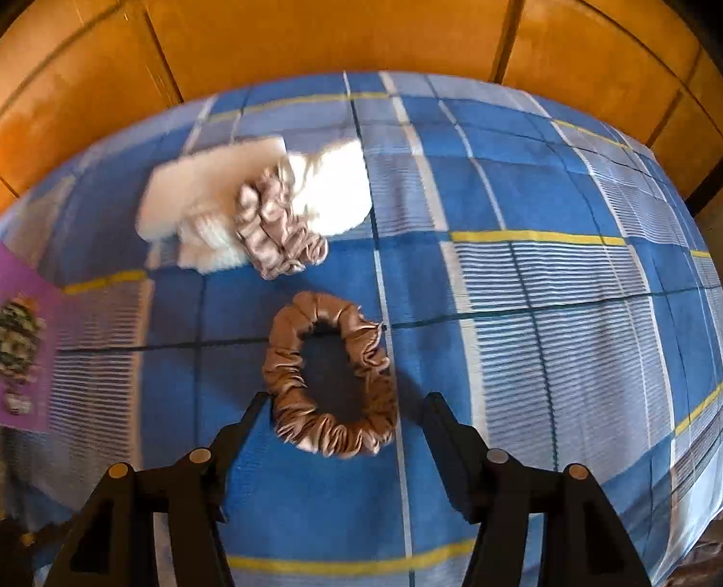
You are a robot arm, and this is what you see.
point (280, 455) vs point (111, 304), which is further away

Point (111, 304) is deeper.

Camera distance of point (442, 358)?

Point (442, 358) sits about 13.0 centimeters away.

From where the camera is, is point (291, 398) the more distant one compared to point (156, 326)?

no

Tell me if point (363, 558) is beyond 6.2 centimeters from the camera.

yes

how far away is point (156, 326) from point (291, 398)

Around 9.2 centimeters, point to point.

